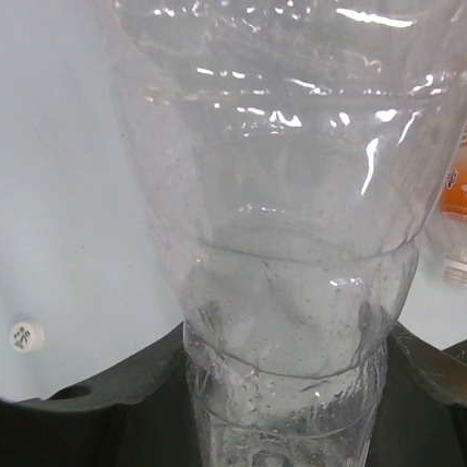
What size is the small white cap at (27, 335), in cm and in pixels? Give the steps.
Physical size ≈ 3.0 cm
Opposite edges: (27, 321), (27, 352)
Apparent size = 352 - 321 = 31 px
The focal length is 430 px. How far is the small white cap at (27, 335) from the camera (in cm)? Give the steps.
Distance from the camera = focal length · physical size / apparent size = 430 · 3.0 / 31 = 41.6 cm
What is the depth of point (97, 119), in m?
0.398
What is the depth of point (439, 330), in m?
0.312
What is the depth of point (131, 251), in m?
0.381
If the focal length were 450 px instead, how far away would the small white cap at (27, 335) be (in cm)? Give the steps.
Distance from the camera = focal length · physical size / apparent size = 450 · 3.0 / 31 = 43.5 cm
